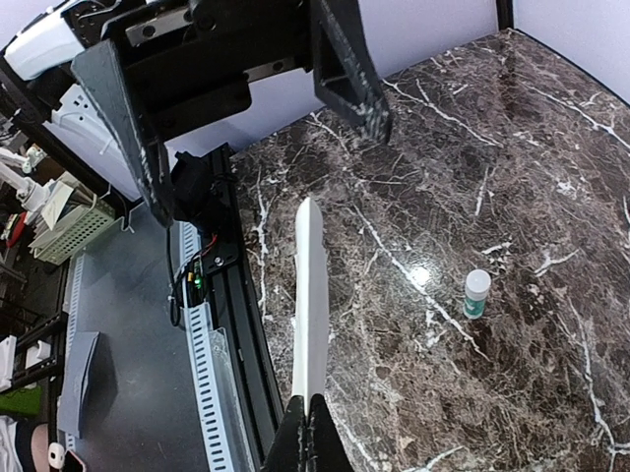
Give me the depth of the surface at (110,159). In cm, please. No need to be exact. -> 64 cm
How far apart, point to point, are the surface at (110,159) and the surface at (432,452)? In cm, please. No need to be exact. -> 77 cm
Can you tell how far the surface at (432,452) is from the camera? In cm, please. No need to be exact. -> 29 cm
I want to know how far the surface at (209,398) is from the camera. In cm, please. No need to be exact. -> 42 cm
